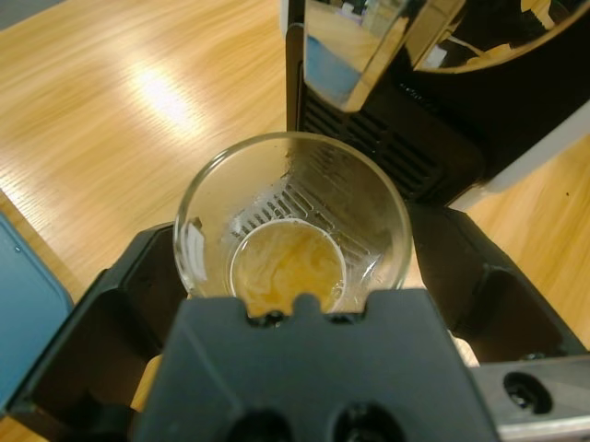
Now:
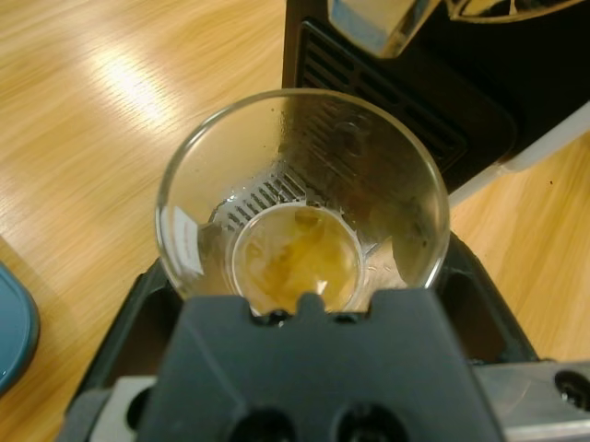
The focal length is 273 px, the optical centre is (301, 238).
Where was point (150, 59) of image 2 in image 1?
[178, 83]
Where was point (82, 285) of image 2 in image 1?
hidden
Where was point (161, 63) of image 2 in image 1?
[187, 87]
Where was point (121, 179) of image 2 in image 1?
[149, 192]
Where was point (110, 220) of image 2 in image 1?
[139, 229]
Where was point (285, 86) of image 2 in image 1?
[290, 113]
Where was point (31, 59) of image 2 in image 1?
[73, 84]
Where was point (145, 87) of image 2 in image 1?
[172, 109]
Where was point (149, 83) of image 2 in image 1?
[176, 105]
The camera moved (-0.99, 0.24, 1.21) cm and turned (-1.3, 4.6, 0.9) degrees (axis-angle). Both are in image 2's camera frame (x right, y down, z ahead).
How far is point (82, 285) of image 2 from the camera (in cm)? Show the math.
Match in image 1: hidden, so can't triangulate
Estimated depth ≈ 15.1 cm
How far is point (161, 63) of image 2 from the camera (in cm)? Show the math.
Match in image 1: (187, 87)
Lens distortion: small
With the camera's turn undone = (187, 87) rotated by (1.3, -4.6, -0.9) degrees = (156, 75)
Shift in y = 75 - 63 = 12 px
Pixels from centre = 75 - 238 = -163 px
Depth = (focal length × move down - pixels from centre × move ahead) / shift = (273 × 0.24 - (-163) × 1.21) / 12 = (65.52 - (-197.23)) / 12 = 262.75 / 12 = 21.9 cm
